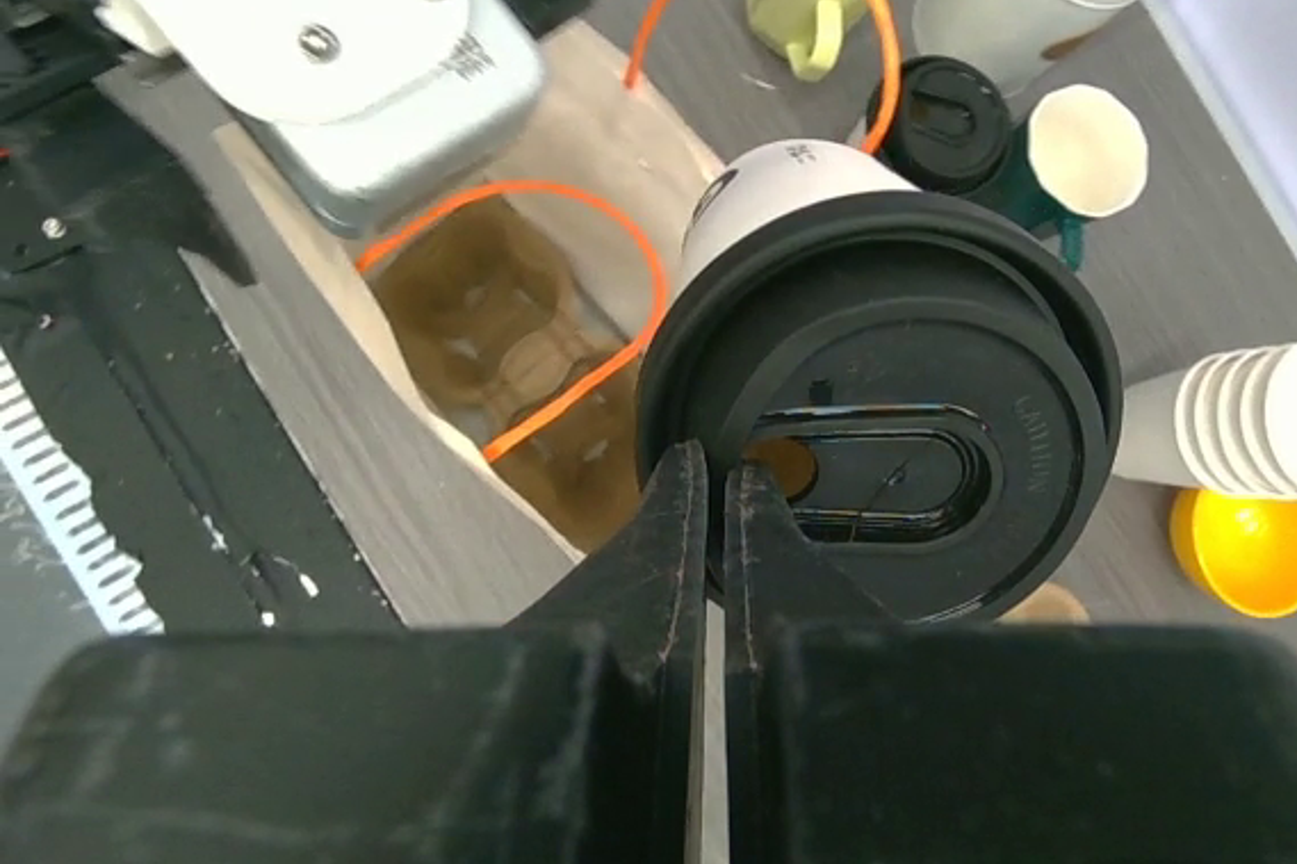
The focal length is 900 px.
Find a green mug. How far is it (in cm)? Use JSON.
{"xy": [1077, 167], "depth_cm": 54.3}
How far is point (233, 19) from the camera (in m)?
0.122
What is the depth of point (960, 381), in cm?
14.3
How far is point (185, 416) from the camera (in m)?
0.504
